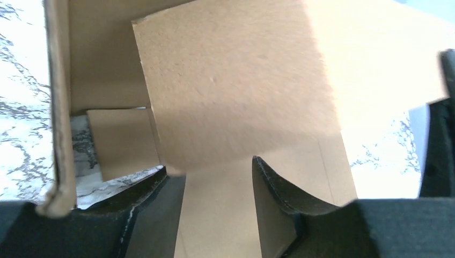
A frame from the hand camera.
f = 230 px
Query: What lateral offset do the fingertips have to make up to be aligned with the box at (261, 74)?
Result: Right: 1.8cm.
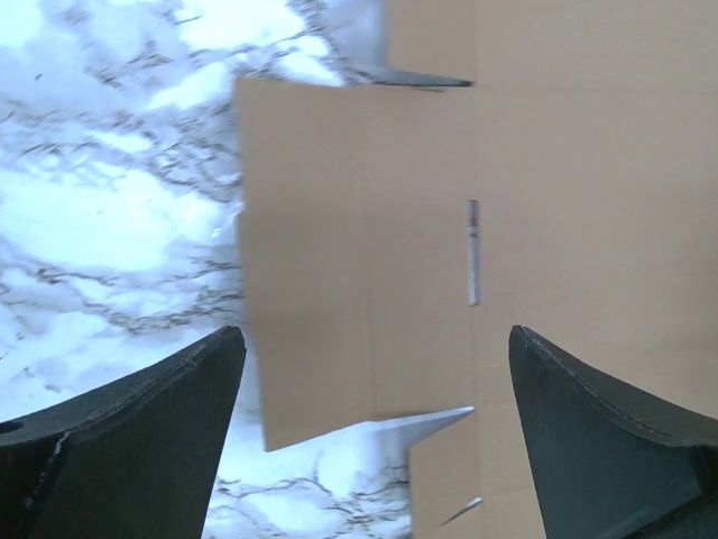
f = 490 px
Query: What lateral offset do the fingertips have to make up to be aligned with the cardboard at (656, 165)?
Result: Right: 17.3cm.
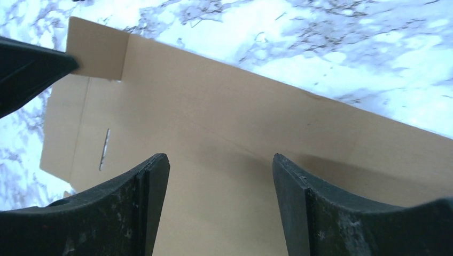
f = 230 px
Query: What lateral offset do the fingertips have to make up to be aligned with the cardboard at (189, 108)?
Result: Left: 3.1cm.
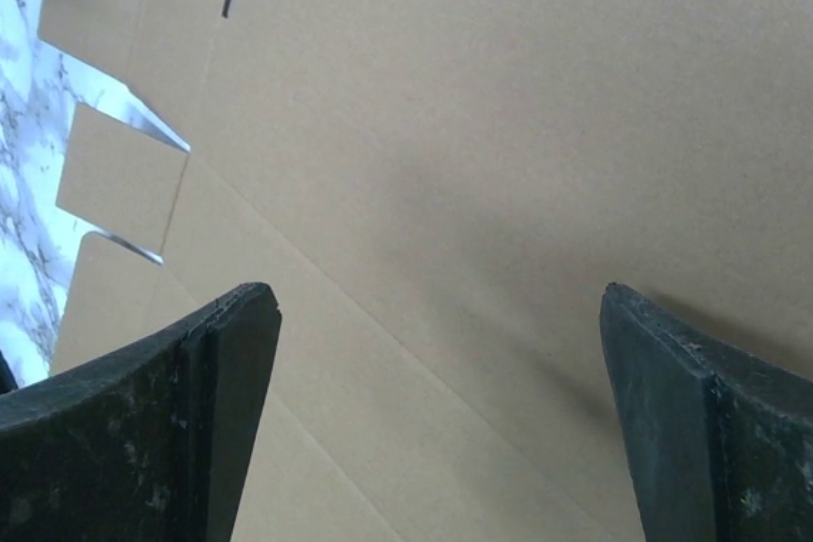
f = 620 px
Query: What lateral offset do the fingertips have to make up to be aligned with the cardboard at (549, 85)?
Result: Right: 3.1cm.
